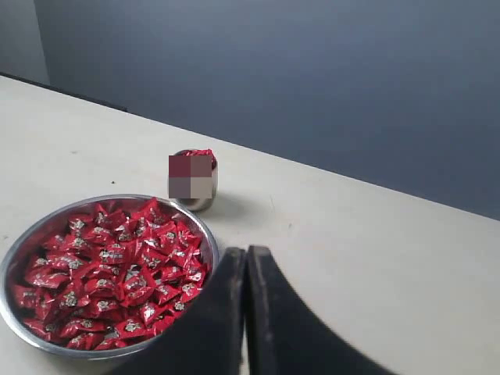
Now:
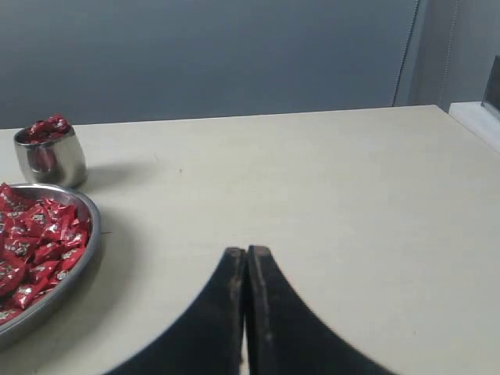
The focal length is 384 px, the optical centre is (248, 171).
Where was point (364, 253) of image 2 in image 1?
out of view
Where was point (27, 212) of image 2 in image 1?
[163, 227]
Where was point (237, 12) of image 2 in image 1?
[391, 66]
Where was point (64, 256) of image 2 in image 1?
[183, 288]
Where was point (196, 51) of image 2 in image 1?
[336, 89]
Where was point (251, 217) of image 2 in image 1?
[342, 307]
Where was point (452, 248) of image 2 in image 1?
out of view
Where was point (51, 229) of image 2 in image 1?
[179, 254]
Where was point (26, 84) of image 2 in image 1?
[179, 71]
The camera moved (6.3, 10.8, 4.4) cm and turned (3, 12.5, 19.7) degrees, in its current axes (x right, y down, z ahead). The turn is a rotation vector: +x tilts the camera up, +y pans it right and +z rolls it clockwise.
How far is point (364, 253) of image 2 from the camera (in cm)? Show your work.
In image 1: out of view, so can't triangulate
Depth by eye ≈ 38.5 cm
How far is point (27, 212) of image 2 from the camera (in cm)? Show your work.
In image 1: (163, 227)
Lens distortion: small
Corrected for the turn = (163, 227) rotated by (-3, -12.5, -19.7) degrees = (100, 295)
Shift in y = 295 - 212 = 83 px
Pixels from centre = 295 - 171 = 124 px
Depth = (focal length × move down - pixels from centre × move ahead) / shift = (384 × 10.8 - 124 × 4.4) / 83 = (4147.2 - 545.6) / 83 = 3601.6 / 83 = 43.4 cm
